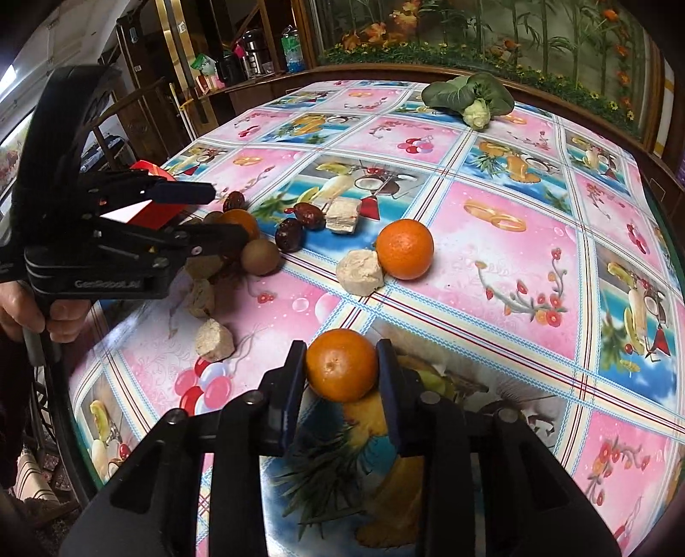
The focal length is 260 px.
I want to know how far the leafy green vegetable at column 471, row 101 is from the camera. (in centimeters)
Looking through the camera, the leafy green vegetable at column 471, row 101 is about 26.6 cm away.
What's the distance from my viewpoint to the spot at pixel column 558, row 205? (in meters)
The range from the camera to the spot at pixel column 558, row 205 is 0.178 m.
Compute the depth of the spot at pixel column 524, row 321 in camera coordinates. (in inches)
In camera coordinates, the spot at pixel column 524, row 321 has a depth of 4.9 in.
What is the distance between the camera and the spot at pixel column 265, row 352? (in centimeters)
The spot at pixel column 265, row 352 is at a depth of 13.7 cm.
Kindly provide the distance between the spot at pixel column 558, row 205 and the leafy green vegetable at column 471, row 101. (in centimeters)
The distance from the spot at pixel column 558, row 205 to the leafy green vegetable at column 471, row 101 is 19.9 cm.
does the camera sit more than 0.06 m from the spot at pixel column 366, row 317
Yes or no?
yes
